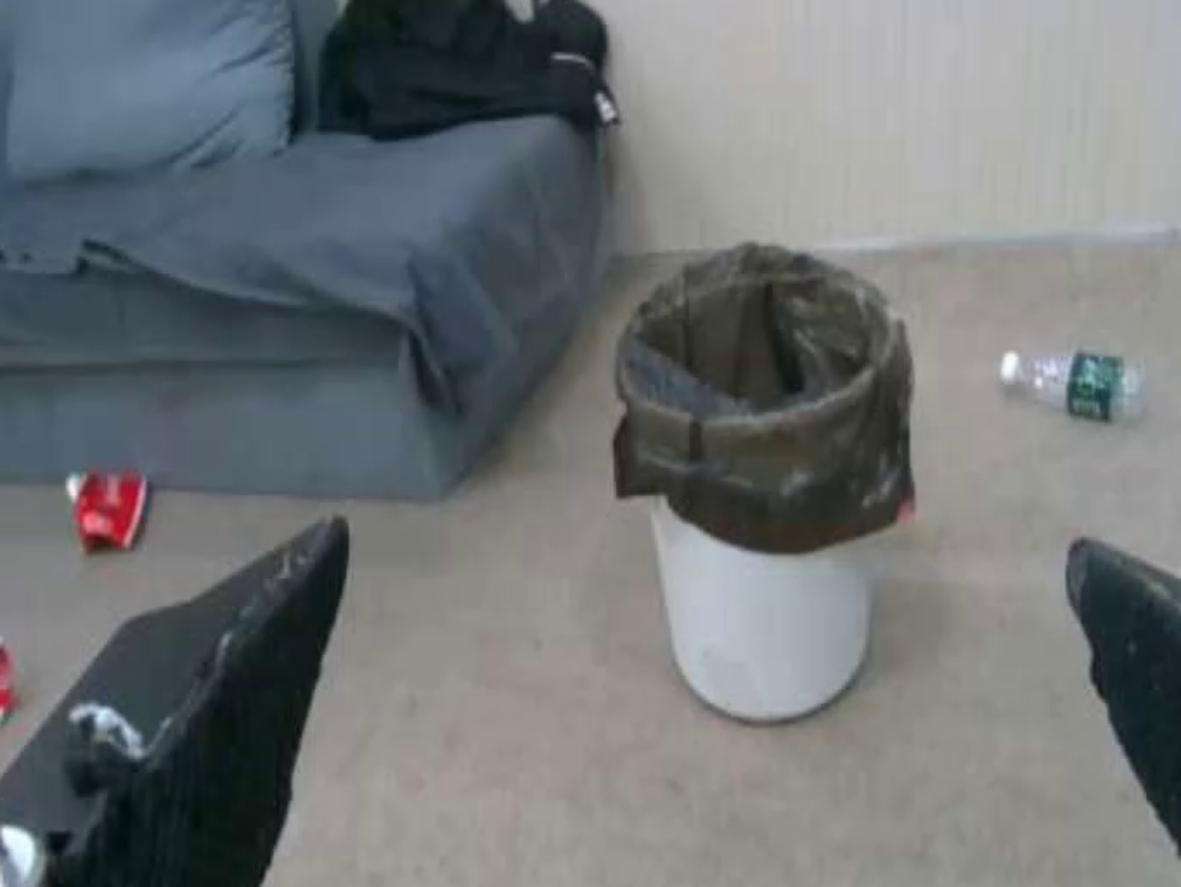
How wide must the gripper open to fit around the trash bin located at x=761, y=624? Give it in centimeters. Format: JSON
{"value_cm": 24.7}
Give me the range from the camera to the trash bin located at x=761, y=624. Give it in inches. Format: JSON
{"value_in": 29.5}
